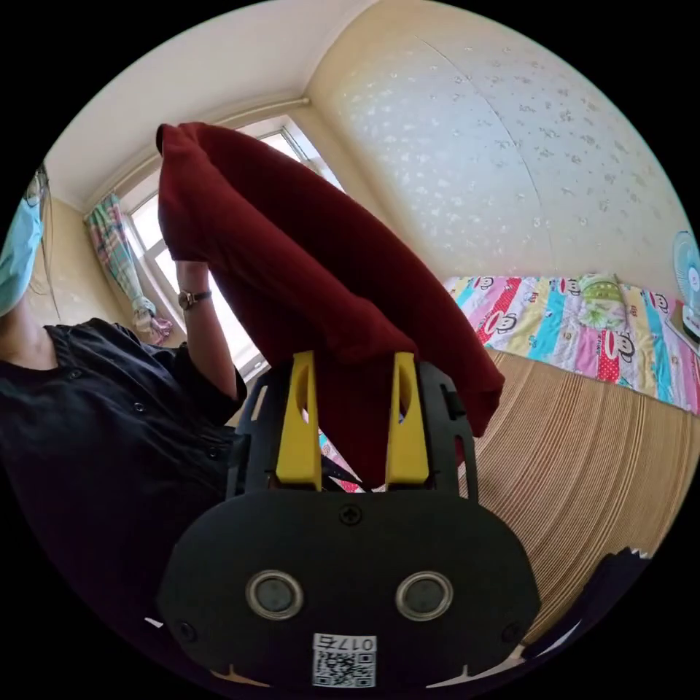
Given the surface at <482, 475> and the surface at <337, 502>, return the one closer to the camera.
the surface at <337, 502>
How far is the surface at <274, 497> located from the surface at <337, 502>?
0.7 inches
Would you say the surface at <274, 497> sits under 4 inches away from the camera? Return a boolean.
true
